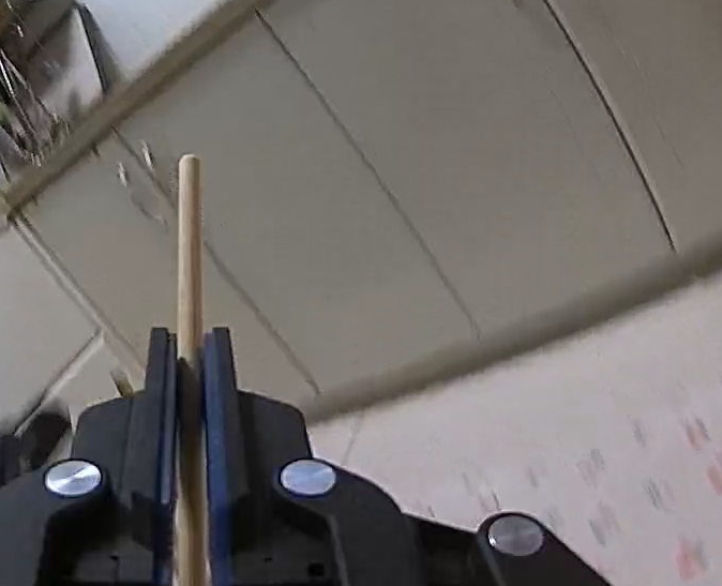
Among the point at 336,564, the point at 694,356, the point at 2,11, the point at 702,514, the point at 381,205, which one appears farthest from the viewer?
the point at 2,11

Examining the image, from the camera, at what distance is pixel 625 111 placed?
84.2cm

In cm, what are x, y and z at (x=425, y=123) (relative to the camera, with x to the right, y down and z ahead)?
(9.8, -23.8, 92.9)

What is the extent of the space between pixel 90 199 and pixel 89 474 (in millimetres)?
1236

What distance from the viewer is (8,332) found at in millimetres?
1187

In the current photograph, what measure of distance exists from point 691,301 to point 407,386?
1.773 feet

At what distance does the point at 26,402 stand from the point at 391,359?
2.331ft

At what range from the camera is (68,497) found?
70mm

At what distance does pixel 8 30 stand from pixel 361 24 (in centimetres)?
110.6

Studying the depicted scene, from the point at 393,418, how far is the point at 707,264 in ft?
1.965

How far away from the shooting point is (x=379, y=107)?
3.065ft

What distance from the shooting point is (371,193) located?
101.7cm

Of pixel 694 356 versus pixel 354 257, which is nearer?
pixel 694 356

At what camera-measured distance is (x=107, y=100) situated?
104.6 cm

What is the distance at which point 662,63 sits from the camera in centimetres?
78.5

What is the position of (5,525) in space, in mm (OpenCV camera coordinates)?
(-38, 28, 64)

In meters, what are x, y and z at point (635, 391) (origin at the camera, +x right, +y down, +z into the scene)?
(0.391, 0.146, 0.869)

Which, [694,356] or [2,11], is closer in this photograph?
[694,356]

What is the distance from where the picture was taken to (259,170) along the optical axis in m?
1.048

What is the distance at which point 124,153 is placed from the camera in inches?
43.37

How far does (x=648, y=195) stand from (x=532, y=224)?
0.608ft

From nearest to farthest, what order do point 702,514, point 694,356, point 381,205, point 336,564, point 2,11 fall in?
point 336,564
point 702,514
point 694,356
point 381,205
point 2,11

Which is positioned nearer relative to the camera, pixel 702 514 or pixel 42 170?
pixel 702 514
